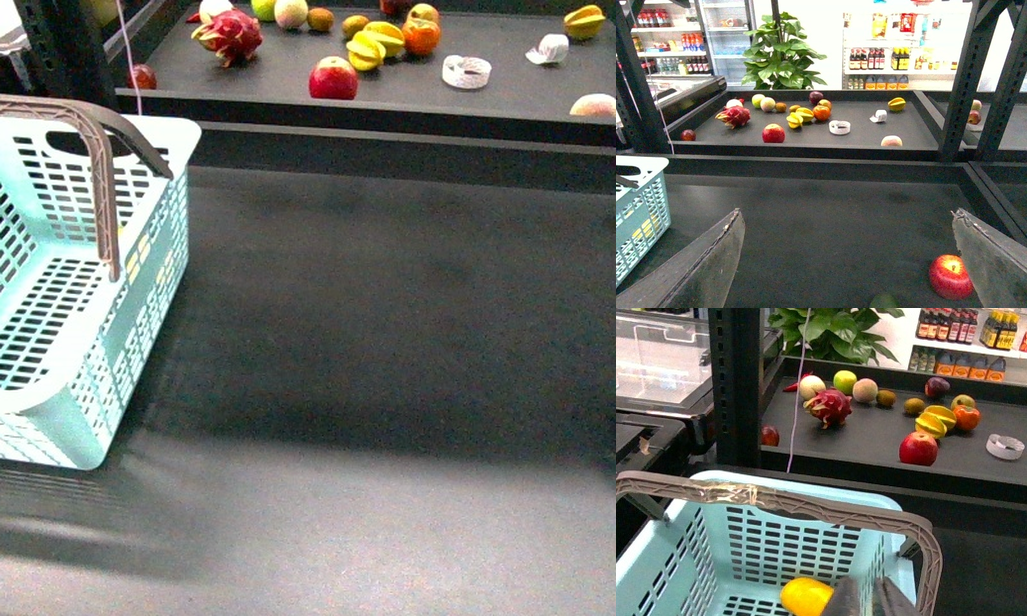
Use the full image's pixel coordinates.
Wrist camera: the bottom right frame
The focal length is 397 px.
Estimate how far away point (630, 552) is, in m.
0.389
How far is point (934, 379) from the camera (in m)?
1.413
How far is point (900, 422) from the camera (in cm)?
126.5
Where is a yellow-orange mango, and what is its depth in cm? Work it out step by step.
Pixel: (806, 598)
Edge pixels: (793, 614), (814, 579)
Apparent span = √((814 - 793)² + (614 - 579)²) = 41 px
Real span ≈ 6.0 cm
Depth = focal length × real span / apparent span = 397 × 6.0 / 41 = 58.1 cm
